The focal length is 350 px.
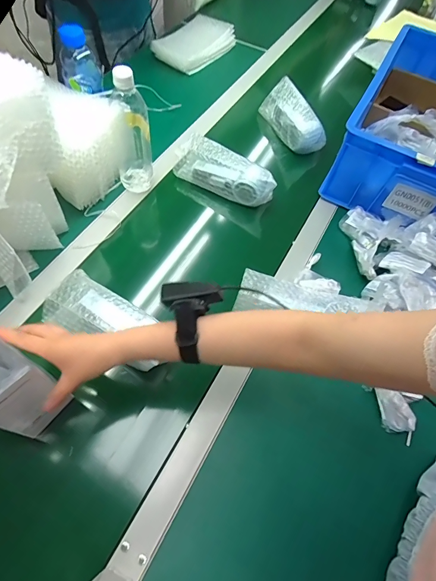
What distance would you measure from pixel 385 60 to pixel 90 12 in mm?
701

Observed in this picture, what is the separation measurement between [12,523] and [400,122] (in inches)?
40.99

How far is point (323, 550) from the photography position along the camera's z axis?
480mm

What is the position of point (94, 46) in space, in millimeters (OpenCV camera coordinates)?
(-310, -610, 869)

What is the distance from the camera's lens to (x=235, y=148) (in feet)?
5.827

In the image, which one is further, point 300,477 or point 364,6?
point 364,6

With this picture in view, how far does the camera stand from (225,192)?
698 mm

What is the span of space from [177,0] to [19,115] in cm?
94.5

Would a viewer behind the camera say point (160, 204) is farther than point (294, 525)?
Yes

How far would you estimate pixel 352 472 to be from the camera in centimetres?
51.2

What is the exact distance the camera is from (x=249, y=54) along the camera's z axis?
1.001 metres

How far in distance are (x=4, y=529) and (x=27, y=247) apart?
49.5 centimetres

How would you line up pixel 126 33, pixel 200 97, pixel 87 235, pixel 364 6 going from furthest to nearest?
pixel 364 6 > pixel 200 97 > pixel 126 33 > pixel 87 235

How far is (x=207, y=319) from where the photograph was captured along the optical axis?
1.248ft

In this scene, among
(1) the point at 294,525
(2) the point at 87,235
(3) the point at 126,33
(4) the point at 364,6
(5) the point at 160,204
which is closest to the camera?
(1) the point at 294,525

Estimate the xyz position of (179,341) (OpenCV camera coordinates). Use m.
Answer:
(-0.041, 0.056, 0.375)

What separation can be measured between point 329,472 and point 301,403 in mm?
106

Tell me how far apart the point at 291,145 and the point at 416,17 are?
0.699m

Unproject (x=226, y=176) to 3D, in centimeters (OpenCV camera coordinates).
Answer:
(1.7, -22.7, 69.0)

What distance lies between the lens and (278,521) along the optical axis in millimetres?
504

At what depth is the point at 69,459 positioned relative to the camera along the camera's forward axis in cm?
70.1

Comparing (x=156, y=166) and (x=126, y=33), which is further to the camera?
(x=126, y=33)

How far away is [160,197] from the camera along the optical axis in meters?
0.767
